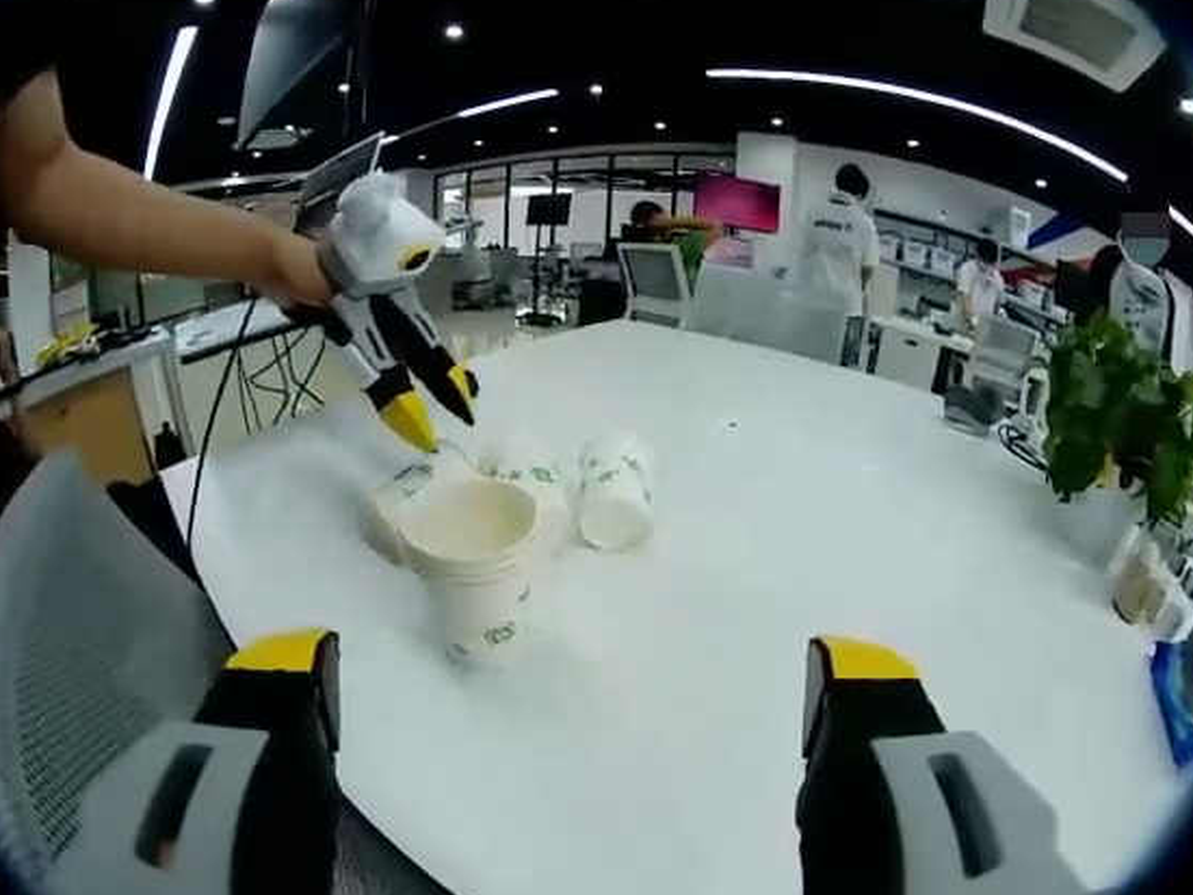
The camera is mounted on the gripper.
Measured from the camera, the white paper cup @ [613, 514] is 34.5 centimeters away.
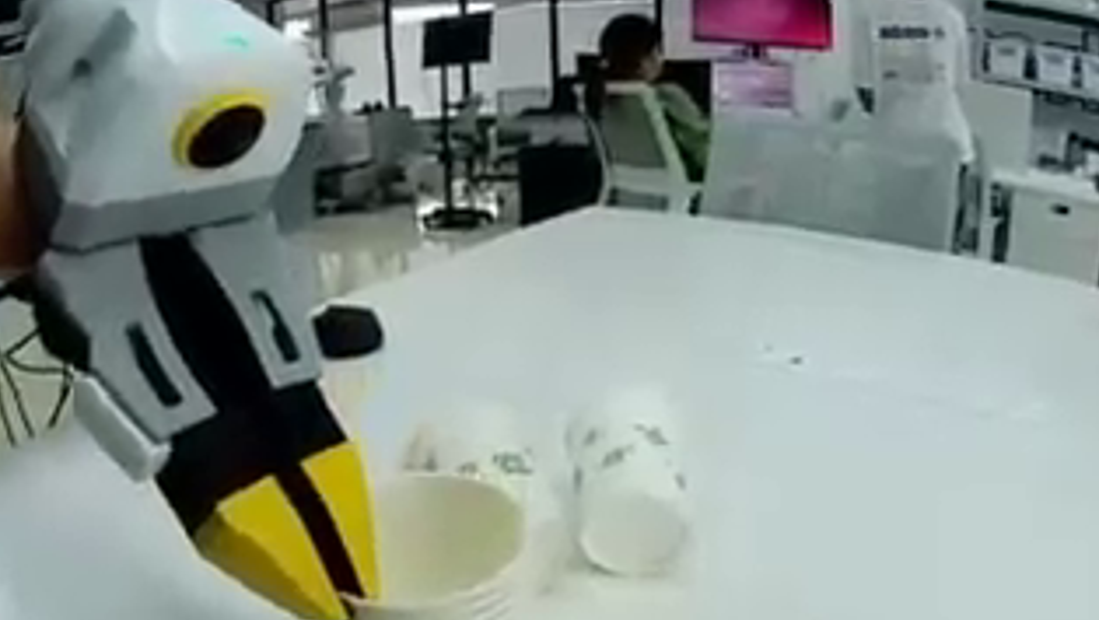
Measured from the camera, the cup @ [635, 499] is 34.6 centimeters away.
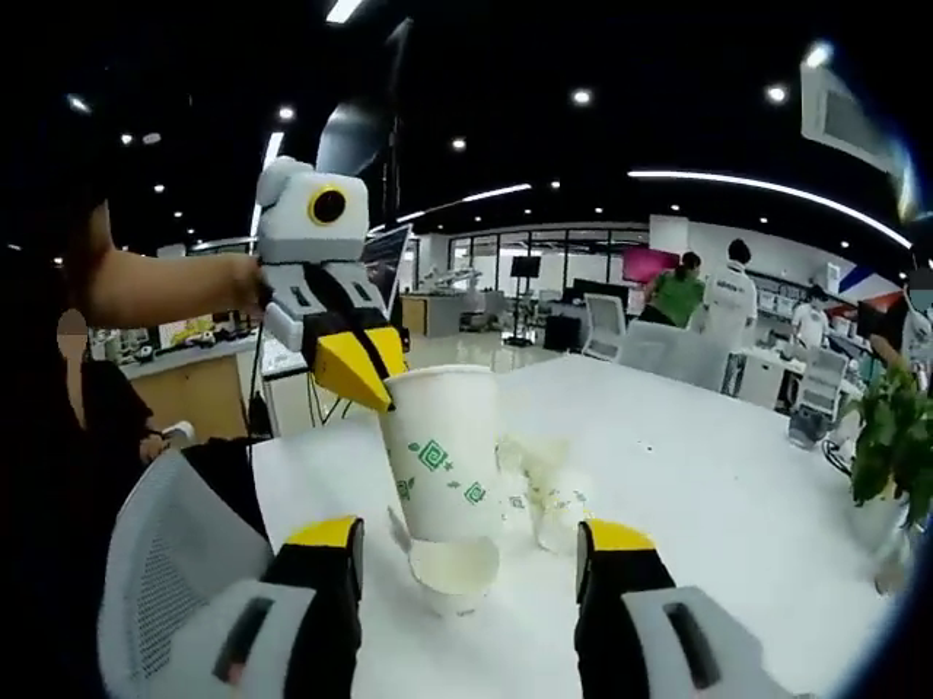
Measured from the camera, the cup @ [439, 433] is 14.2 centimeters away.
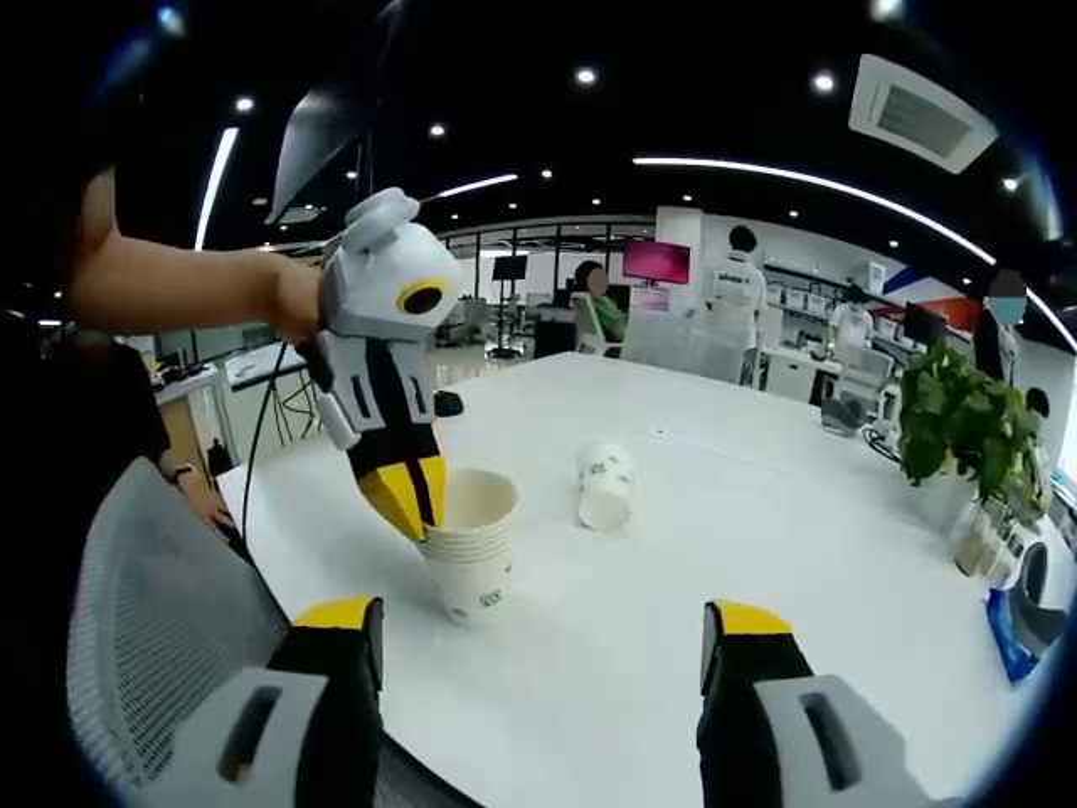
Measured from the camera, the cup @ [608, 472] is 36.4 centimeters away.
